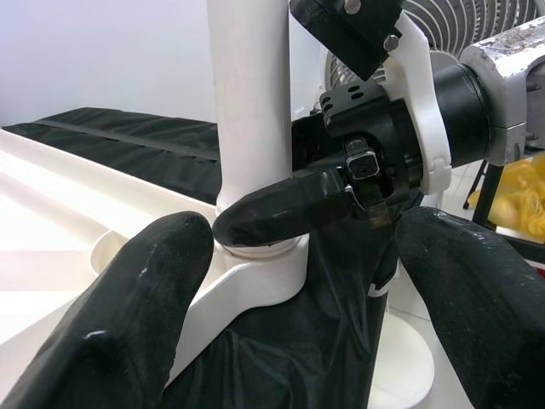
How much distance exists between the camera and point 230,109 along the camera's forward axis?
0.515 ft

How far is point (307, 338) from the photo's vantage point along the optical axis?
17.0 centimetres

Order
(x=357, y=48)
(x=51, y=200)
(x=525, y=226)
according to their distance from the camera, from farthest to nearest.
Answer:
(x=525, y=226)
(x=51, y=200)
(x=357, y=48)

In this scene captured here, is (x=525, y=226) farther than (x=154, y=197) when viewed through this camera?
Yes

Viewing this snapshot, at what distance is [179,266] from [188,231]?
1.2 cm

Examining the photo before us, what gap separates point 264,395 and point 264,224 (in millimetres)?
72

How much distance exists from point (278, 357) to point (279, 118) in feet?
0.362

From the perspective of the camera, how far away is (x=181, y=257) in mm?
80

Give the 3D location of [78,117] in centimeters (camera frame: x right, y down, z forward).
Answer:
(-29.1, -13.1, 51.4)

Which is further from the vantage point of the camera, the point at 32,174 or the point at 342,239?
the point at 32,174

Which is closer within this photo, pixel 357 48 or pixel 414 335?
pixel 357 48

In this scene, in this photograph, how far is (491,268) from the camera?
63 millimetres

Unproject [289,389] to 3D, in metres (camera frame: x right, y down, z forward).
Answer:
(0.006, 0.079, 0.148)

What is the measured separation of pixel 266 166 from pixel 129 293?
0.111 m

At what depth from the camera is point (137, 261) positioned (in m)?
0.067

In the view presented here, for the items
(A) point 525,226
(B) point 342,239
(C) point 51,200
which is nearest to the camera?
(B) point 342,239

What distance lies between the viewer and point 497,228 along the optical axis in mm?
795

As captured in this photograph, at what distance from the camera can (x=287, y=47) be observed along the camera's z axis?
0.151 m

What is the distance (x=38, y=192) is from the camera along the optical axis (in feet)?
0.950

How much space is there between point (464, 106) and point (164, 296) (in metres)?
0.139

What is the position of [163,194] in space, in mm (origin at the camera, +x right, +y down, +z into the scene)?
(-80, -8, 251)

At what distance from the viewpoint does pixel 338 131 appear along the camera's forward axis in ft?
0.495
